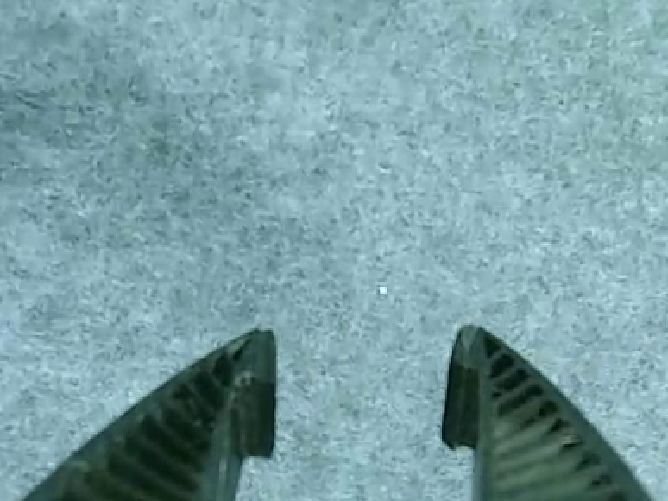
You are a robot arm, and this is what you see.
Q: Looking at this photo, what's the depth of point (x=275, y=50)? Roughly is fine.
A: Approx. 21 cm
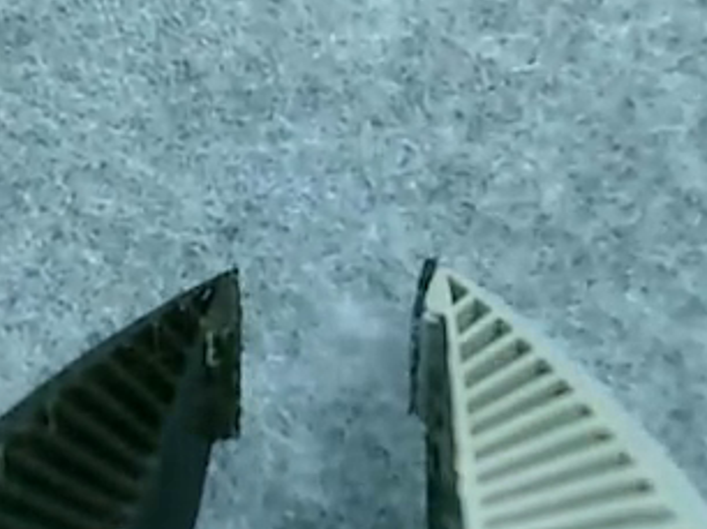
Q: Looking at this photo, what's the depth of point (x=680, y=38)? Roughly is fine.
A: Approx. 12 cm
